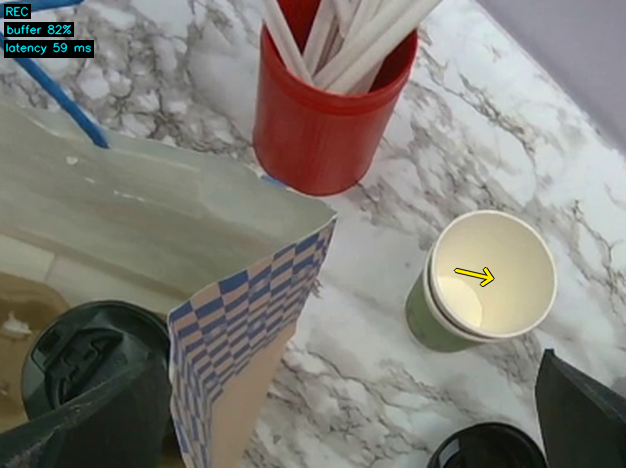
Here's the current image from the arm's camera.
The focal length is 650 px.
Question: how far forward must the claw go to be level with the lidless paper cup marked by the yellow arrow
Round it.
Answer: approximately 21 cm

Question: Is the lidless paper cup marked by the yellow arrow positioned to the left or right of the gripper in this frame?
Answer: right

